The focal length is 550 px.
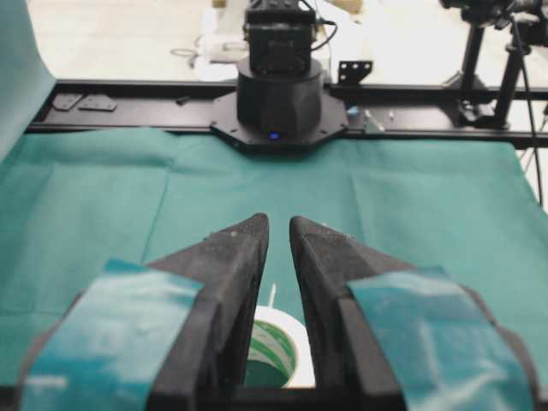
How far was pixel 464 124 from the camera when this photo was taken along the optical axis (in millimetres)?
876

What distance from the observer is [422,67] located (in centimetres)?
291.4

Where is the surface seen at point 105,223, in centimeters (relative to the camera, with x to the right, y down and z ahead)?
(-18.1, 2.5, 62.6)

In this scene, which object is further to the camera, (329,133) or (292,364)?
(329,133)

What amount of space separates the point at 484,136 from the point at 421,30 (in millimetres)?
2957

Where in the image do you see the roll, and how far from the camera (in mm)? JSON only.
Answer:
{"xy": [276, 350], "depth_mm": 449}

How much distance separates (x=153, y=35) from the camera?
3.604 meters

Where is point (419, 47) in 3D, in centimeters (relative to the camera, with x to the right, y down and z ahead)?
(91.7, -91.0, 320.8)

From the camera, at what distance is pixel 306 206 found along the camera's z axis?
2.171ft

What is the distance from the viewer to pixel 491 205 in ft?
2.207

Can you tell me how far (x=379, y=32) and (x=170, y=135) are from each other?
2962mm

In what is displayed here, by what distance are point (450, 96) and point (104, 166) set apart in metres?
0.601

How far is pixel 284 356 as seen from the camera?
1.454 ft

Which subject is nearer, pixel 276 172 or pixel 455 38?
pixel 276 172

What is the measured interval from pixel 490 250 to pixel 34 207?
1.724 feet

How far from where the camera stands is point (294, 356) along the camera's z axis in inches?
16.91

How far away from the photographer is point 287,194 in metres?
0.682

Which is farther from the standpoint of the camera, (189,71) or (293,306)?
(189,71)
